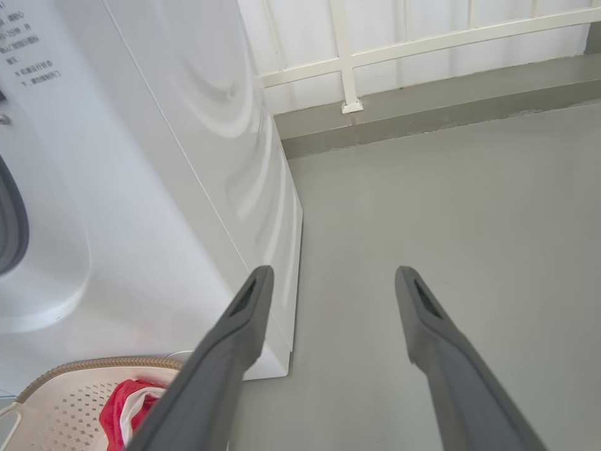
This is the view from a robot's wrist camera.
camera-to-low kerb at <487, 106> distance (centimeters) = 85.5
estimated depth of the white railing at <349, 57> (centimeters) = 88.7
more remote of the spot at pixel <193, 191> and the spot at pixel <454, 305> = spot at pixel <454, 305>
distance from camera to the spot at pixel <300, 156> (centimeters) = 99.5
